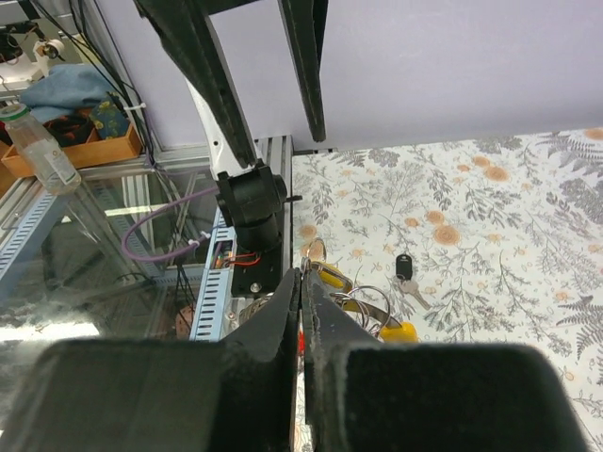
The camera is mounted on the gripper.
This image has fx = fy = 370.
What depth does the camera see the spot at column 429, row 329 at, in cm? Approximately 45.1 centimeters.
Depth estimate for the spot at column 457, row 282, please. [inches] I'd say 19.4 inches.
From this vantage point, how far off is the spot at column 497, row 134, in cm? The spot at column 497, row 134 sits about 78.5 centimeters away.
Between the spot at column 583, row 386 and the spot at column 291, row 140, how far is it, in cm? ~62.8 centimeters
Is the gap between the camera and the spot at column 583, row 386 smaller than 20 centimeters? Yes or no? no
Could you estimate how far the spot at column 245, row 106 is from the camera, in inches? It's about 29.0 inches away.
